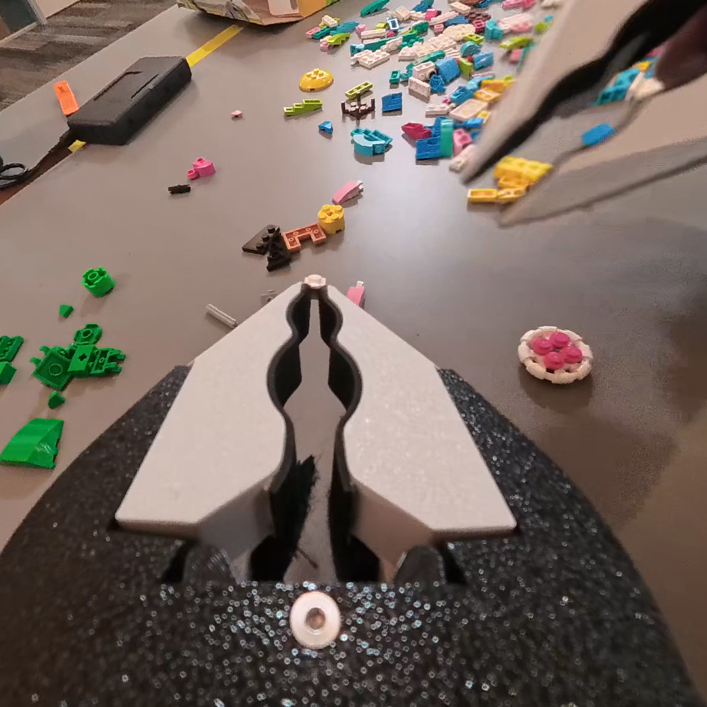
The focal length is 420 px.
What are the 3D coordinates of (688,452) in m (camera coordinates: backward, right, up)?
(-0.174, 0.122, -0.035)

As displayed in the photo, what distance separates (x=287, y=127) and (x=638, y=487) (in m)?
0.329

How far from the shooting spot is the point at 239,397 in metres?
0.086

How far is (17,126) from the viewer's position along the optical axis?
1.267 feet

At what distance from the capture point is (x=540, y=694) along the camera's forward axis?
0.161ft

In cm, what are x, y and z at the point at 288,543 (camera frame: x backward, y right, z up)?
(-16.3, -2.8, -7.2)

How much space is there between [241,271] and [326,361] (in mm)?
86

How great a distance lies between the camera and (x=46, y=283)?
0.831ft

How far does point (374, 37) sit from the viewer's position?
0.402 metres

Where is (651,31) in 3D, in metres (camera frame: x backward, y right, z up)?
(-0.140, 0.094, 0.105)

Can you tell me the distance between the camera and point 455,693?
0.048 metres

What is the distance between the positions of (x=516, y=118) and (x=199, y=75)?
406mm

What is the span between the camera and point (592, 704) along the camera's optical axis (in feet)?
0.160

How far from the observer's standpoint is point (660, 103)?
0.125 meters

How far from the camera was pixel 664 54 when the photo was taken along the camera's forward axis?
0.574 ft

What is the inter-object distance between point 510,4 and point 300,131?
10.35 inches
